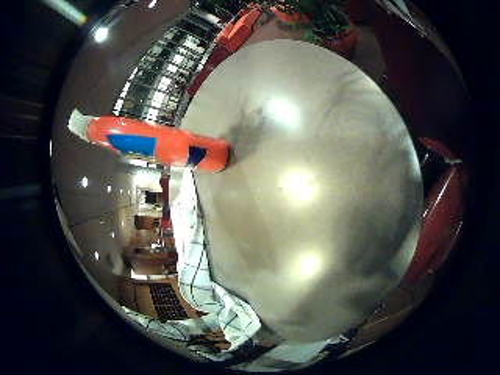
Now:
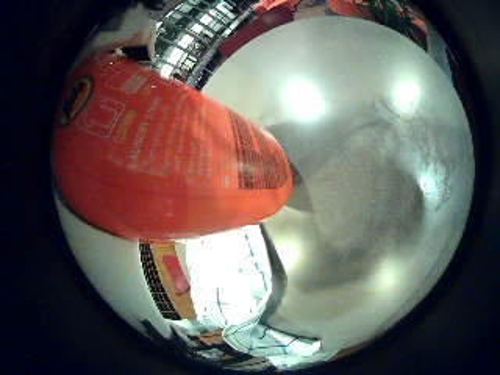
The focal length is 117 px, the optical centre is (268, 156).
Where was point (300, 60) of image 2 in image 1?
[208, 102]
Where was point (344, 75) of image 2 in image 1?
[216, 105]
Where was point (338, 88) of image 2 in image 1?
[213, 114]
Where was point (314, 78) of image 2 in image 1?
[209, 113]
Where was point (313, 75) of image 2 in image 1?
[209, 111]
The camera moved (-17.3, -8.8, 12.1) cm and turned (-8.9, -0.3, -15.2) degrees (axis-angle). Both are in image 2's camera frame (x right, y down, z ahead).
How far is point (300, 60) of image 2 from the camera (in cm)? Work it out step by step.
Match in image 1: (208, 102)
Lens distortion: too large to triangulate
Depth ≈ 14.8 cm
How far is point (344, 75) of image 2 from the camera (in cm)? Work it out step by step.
Match in image 1: (216, 105)
Lens distortion: too large to triangulate
Depth ≈ 10.6 cm
